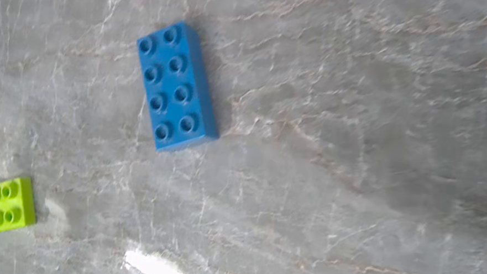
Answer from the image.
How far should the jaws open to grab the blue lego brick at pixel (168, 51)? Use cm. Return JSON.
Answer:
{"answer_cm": 3.5}
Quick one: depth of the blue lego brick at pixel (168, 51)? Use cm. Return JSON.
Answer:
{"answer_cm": 21.2}
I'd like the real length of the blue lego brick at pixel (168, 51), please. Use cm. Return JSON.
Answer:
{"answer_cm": 6.3}
